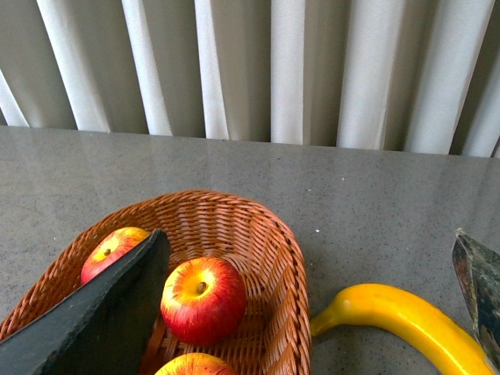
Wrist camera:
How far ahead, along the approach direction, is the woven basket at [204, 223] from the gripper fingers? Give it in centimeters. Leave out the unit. 25
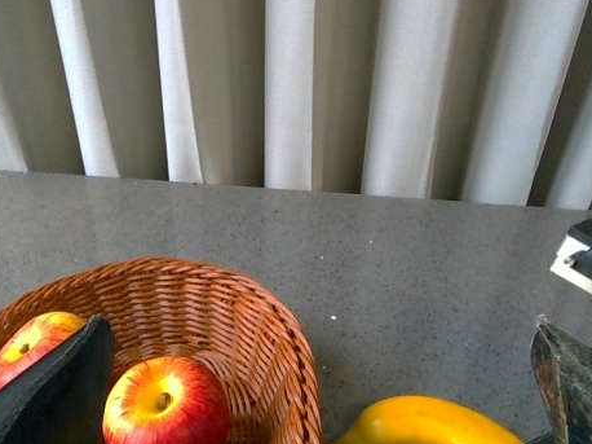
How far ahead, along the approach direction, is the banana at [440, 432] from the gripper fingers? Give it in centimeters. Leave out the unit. 14
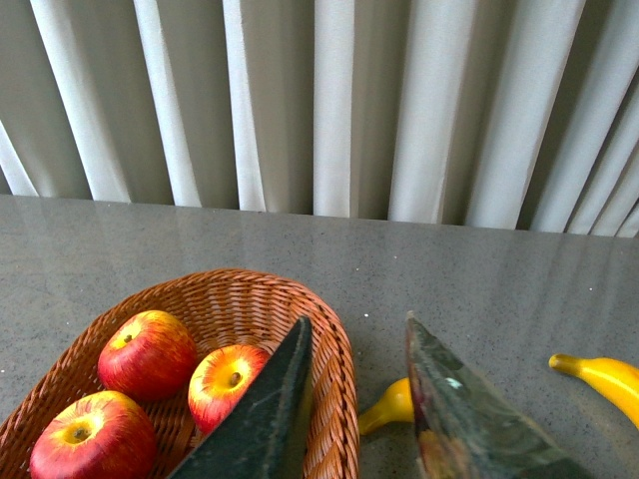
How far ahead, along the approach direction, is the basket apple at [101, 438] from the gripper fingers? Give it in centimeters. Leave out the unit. 8
